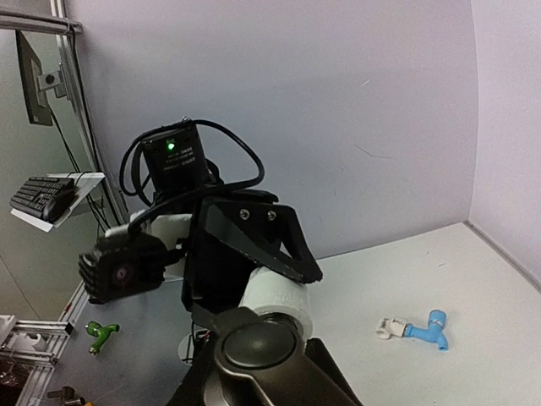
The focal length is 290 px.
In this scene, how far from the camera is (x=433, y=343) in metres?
0.47

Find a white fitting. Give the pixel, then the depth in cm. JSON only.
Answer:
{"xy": [389, 328], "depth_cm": 50.5}

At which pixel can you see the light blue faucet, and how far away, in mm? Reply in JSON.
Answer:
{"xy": [430, 328], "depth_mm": 478}

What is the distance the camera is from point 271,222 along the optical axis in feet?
0.65

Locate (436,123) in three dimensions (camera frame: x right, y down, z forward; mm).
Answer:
(475, -223, 688)

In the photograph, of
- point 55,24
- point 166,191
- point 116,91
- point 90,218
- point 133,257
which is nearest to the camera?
point 133,257

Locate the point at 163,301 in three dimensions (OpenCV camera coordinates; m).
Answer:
(-0.272, 0.263, 0.726)

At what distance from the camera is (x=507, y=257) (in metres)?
0.62

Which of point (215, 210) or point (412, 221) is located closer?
point (215, 210)

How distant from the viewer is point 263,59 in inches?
23.66

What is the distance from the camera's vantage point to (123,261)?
156mm

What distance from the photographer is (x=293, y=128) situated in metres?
0.68

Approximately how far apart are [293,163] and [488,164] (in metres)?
0.60

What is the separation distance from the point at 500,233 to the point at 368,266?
0.44 metres

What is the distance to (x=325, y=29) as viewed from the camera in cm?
57.6

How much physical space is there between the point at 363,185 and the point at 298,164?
191mm

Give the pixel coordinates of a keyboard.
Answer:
[42,197]

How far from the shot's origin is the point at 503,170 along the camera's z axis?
2.053 ft

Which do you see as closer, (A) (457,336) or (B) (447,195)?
(A) (457,336)

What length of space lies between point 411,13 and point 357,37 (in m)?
0.17
